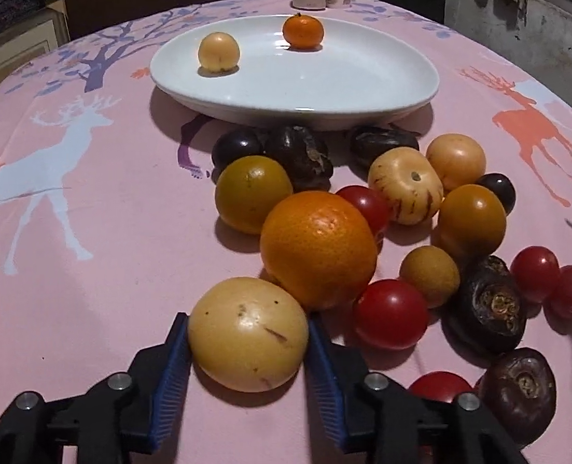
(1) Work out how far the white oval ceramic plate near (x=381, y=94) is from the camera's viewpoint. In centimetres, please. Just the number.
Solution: 25.1
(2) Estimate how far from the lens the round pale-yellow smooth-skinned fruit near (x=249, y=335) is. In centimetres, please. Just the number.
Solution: 9.5
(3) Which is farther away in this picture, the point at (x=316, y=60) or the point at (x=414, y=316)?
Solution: point at (x=316, y=60)
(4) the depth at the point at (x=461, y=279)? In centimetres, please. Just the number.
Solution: 12.6
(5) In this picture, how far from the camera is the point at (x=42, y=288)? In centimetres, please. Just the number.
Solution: 12.7
